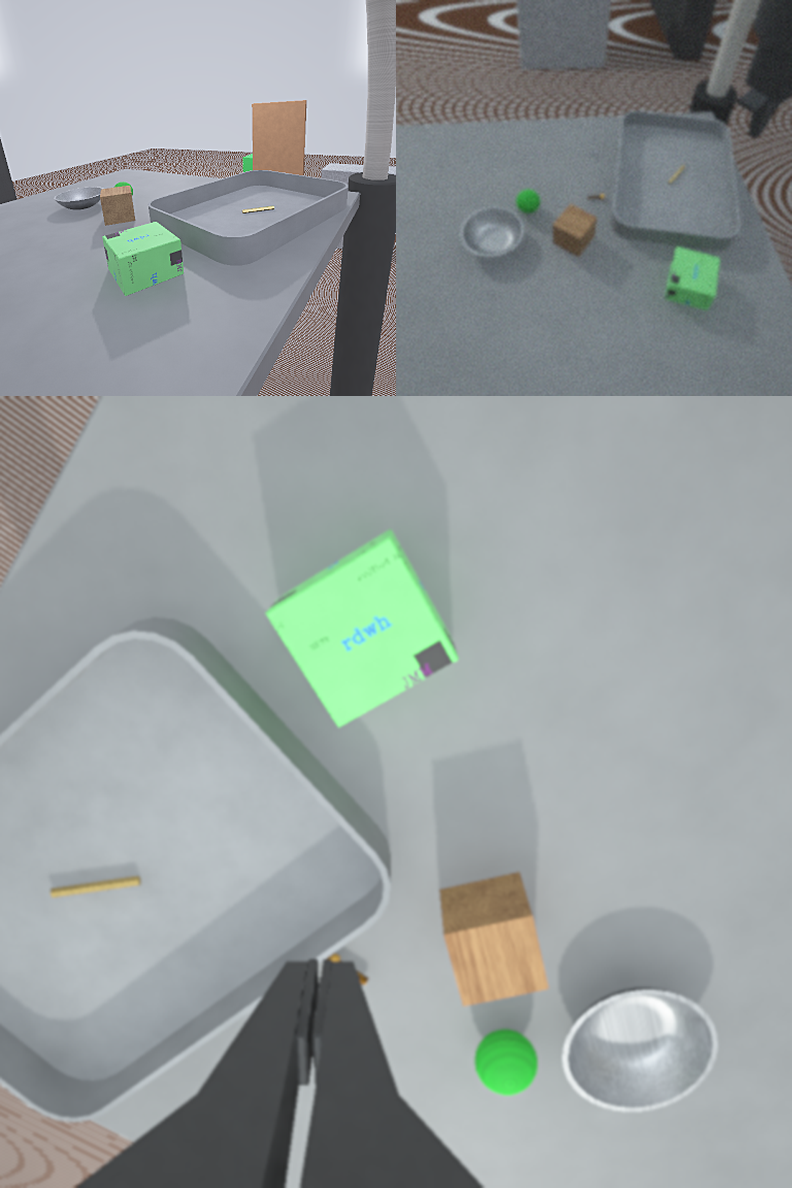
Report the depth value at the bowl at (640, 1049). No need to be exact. Somewhere near 517 millimeters.
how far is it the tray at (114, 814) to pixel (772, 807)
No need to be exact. Straight line: 375 millimeters.
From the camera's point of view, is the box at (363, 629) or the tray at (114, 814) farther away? The tray lies farther out.
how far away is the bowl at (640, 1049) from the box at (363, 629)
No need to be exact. It's about 333 millimeters.
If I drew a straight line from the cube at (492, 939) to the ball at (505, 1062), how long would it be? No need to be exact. roughly 99 millimeters
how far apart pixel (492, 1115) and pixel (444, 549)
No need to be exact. Looks like 377 millimeters.
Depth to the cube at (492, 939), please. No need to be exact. Roughly 431 millimeters from the viewpoint.
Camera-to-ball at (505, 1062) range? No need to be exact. Close to 482 millimeters.
